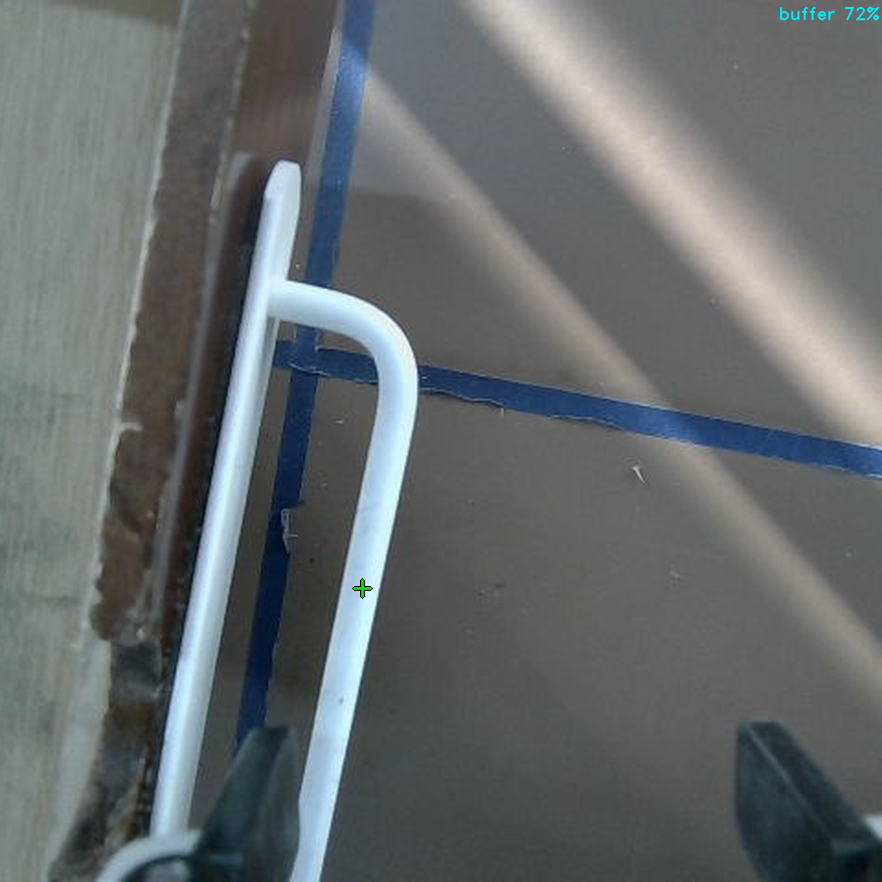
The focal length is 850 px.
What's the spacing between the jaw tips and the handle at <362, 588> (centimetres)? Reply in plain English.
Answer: About 4.2 cm from the handle at <362, 588>.
